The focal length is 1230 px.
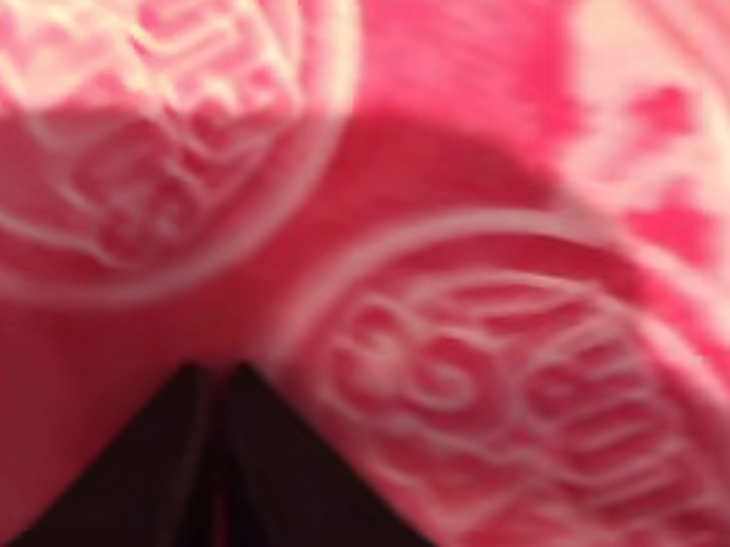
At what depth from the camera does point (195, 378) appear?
0.125 m

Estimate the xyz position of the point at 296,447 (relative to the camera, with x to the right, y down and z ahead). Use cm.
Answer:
(-0.6, 1.5, 11.1)

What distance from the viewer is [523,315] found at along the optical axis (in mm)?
138

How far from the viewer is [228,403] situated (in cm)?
12.1

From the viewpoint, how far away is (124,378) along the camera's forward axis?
13.3 centimetres

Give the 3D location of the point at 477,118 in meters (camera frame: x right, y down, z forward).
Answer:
(0.012, -0.017, 0.137)

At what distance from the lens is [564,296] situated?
13.9cm

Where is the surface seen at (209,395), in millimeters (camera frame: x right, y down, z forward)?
(-15, 12, 123)

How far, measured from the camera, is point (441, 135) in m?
0.137

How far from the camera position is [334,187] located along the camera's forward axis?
0.136 meters

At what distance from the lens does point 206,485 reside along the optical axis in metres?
0.116

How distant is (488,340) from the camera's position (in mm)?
138
